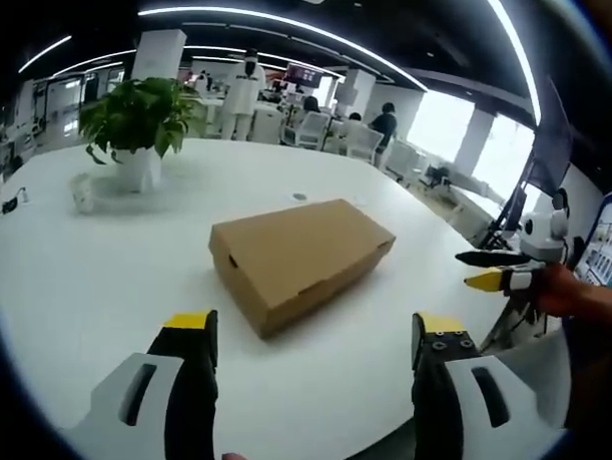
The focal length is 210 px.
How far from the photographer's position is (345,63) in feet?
16.797

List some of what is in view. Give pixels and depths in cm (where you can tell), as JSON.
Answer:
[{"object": "round white table", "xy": [101, 274]}, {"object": "potted green plant", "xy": [136, 123]}, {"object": "small white cup", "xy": [81, 193]}, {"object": "closed brown cardboard shoe box", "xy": [296, 257], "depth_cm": 27.9}]

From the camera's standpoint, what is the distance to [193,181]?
548 mm

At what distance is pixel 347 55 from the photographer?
436.3cm

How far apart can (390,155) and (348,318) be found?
404.6cm

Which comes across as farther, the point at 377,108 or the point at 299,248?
the point at 377,108

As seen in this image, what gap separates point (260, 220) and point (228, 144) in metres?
0.759

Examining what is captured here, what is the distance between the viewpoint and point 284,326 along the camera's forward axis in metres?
0.285

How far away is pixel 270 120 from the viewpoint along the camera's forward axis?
292.1cm

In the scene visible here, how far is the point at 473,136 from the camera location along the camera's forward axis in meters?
3.620

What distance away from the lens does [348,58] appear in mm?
4473

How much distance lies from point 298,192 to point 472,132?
18.169 ft

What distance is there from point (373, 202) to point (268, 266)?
59.2 cm

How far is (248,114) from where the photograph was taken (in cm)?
248.9

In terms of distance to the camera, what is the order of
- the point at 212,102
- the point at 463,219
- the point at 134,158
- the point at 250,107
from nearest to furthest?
the point at 134,158, the point at 463,219, the point at 250,107, the point at 212,102

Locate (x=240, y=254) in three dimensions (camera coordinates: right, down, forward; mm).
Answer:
(-81, 30, 257)

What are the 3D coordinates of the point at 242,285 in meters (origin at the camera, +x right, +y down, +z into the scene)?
(-0.076, 0.067, 0.244)

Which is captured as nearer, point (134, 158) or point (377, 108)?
point (134, 158)
